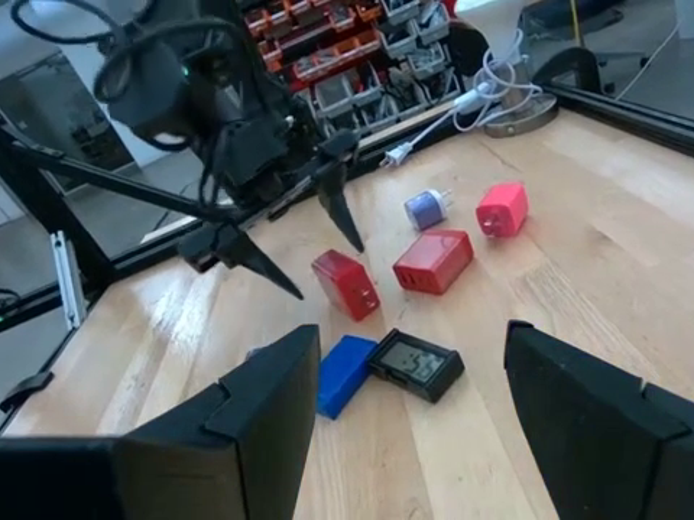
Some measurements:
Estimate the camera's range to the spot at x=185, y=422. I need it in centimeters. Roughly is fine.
It's about 6 cm away.
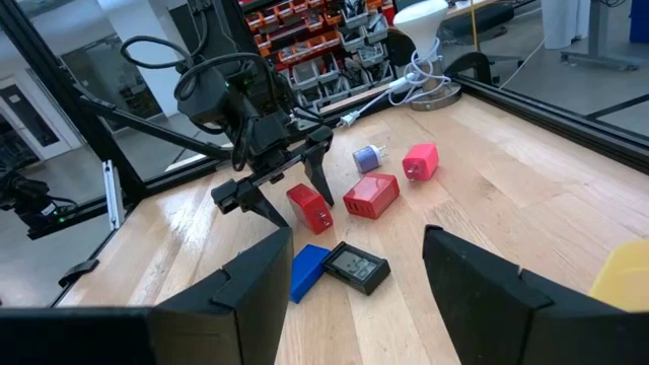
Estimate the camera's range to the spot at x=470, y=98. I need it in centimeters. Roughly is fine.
It's about 59 cm away.
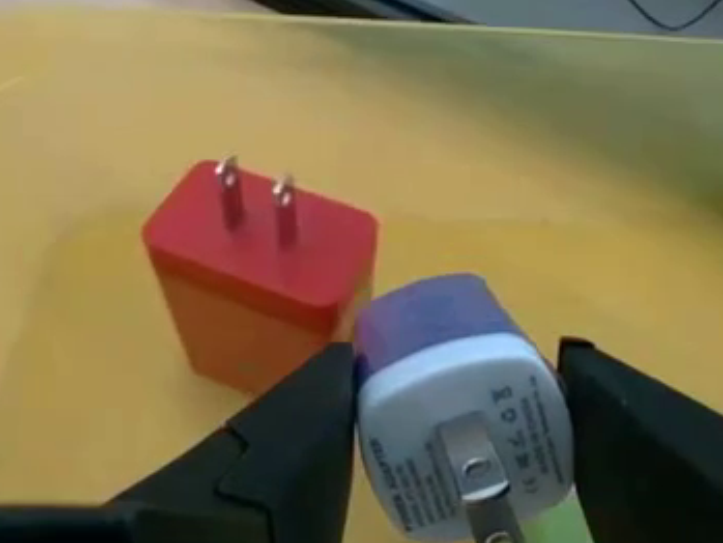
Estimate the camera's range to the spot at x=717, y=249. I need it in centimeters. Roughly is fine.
It's about 21 cm away.
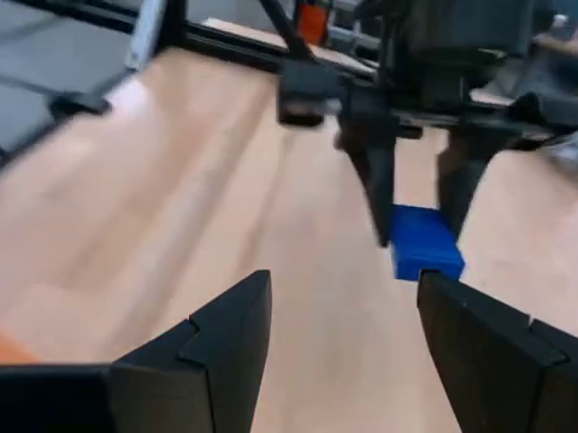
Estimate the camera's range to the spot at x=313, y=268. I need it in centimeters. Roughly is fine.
It's about 33 cm away.
